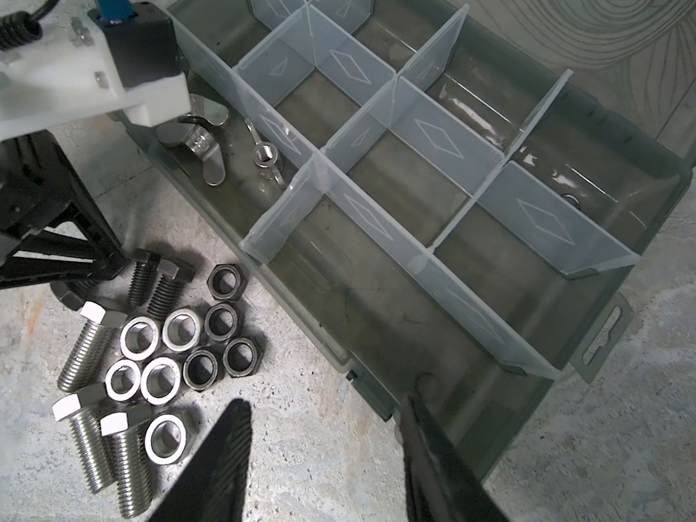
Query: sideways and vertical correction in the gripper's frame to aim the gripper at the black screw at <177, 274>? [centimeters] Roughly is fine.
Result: To center the black screw at <177, 274> on the tool axis, the gripper moves 8 cm to the left and 4 cm down.
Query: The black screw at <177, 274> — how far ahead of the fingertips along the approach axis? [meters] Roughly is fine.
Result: 0.11 m ahead.
